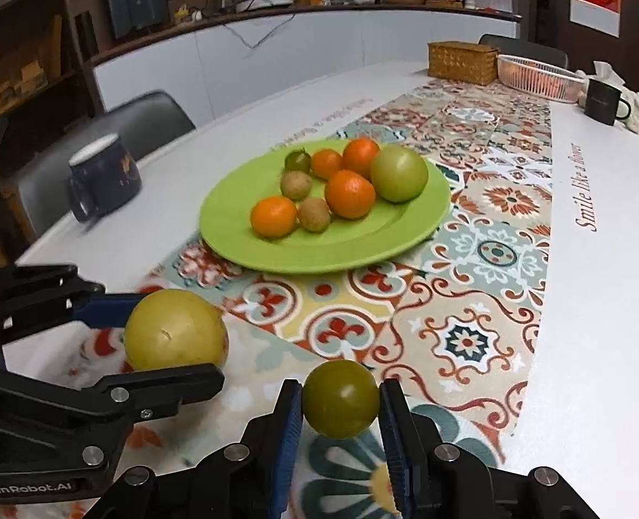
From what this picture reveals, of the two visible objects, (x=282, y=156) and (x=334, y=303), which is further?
(x=282, y=156)

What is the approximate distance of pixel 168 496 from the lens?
61 millimetres

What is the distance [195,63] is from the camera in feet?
3.266

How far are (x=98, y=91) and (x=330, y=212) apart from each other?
0.959 metres

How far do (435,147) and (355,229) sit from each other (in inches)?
8.08

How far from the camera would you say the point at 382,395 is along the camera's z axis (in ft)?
0.346

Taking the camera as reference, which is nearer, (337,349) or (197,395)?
(197,395)

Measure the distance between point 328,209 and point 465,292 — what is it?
0.119 metres

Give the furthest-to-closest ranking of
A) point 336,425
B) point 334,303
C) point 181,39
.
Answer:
point 181,39
point 334,303
point 336,425

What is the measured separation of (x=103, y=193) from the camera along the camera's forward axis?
357 mm

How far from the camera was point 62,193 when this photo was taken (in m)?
0.441

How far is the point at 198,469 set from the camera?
67 millimetres

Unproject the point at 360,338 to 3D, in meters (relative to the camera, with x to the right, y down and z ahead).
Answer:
(0.024, 0.046, 0.193)

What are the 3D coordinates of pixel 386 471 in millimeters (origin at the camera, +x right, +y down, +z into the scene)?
(30, 97, 132)

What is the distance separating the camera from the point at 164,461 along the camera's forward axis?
0.145m

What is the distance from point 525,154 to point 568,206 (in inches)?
4.96

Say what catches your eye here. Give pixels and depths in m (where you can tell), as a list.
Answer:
- plate (391, 244): 0.221 m
- small green tomato (341, 399): 0.104 m
- black mug (604, 99)
- wicker box (463, 62): 0.684 m
- dark blue mug (106, 176): 0.349 m
- pink basket (538, 77): 0.612 m

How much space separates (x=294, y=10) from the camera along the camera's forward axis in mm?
1230
